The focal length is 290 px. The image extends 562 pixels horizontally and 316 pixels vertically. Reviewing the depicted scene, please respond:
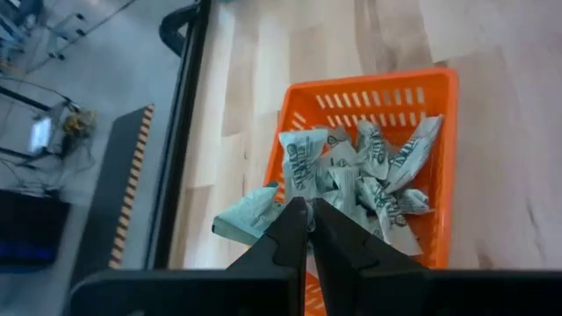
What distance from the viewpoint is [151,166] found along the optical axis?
1792 millimetres

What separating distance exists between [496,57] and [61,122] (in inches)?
127.48

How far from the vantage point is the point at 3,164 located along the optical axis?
255.5cm

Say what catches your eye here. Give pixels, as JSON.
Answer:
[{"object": "wrapper", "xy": [241, 218]}]

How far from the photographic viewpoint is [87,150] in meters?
2.301

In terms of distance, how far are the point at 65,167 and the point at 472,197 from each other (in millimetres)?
2957

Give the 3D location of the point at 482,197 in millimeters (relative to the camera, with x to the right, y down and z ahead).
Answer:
(126, 23, 179)

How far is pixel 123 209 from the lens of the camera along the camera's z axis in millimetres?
1756

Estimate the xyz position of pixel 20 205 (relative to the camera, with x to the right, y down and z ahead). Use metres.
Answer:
(-1.736, 0.296, 1.859)

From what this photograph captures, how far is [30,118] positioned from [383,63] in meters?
3.691

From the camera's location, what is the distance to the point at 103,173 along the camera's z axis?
2028 mm

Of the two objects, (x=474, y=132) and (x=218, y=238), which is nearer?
(x=474, y=132)

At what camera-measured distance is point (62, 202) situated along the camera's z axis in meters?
2.078

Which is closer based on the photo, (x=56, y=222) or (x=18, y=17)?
(x=56, y=222)

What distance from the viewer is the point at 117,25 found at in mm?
2924

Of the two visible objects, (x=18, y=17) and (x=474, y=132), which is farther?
(x=18, y=17)

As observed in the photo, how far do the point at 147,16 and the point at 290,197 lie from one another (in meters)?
3.094

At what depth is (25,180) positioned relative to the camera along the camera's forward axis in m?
2.535
